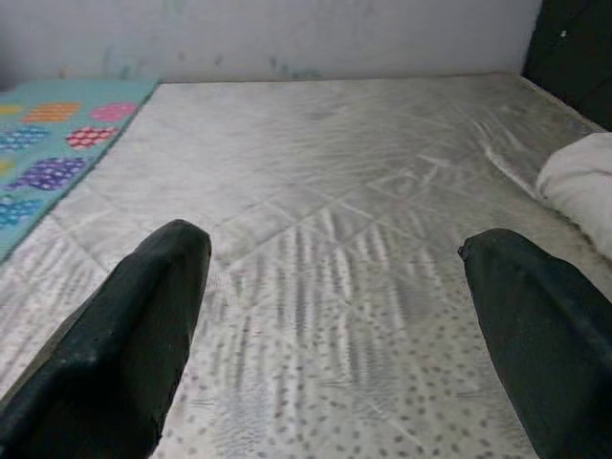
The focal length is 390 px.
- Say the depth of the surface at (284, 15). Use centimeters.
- Close to 121.6 cm.
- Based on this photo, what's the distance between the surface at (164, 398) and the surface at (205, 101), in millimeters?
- Approximately 1194 mm.
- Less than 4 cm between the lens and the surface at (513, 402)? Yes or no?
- no
